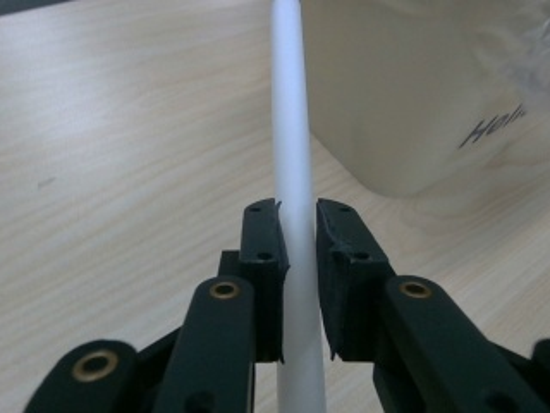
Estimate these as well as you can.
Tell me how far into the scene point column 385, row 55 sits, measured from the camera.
Approximately 17.8 centimeters.
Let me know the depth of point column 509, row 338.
Approximately 19.2 centimeters.
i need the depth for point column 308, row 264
Estimated at 10.0 centimeters.
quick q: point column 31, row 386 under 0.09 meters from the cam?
no
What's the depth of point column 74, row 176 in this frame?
I'd say 22.5 centimeters.
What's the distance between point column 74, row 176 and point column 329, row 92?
roughly 16.3 centimeters
